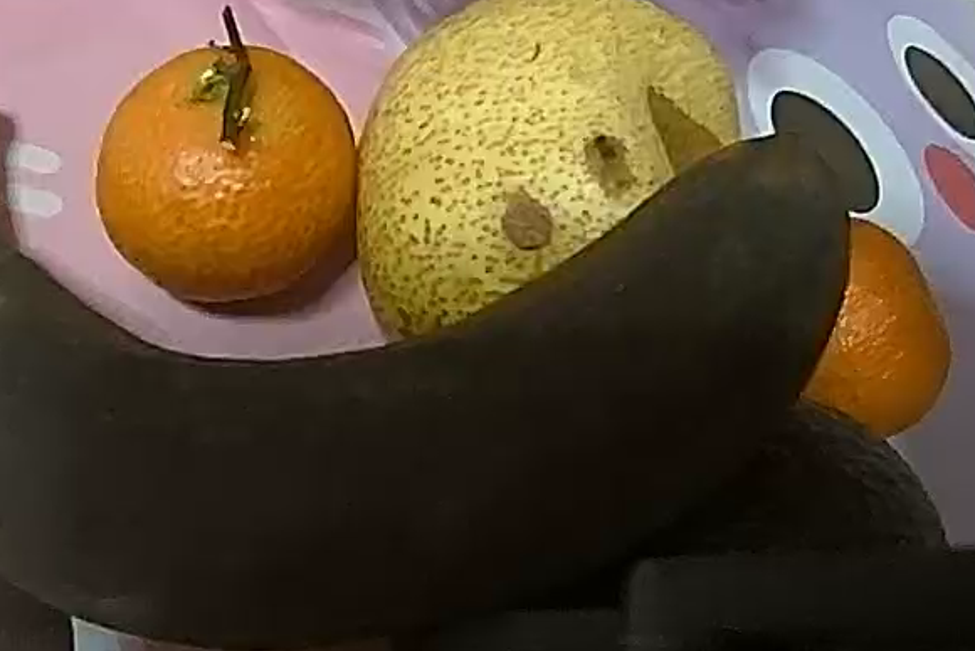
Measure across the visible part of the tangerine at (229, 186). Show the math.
True size: about 3.8 cm
Edge pixels: (149, 278), (322, 81)
Apparent size = sqrt((322 - 149)^2 + (278 - 81)^2) = 262 px
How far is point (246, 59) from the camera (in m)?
0.138
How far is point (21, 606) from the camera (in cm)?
13.4
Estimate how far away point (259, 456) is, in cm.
10.4
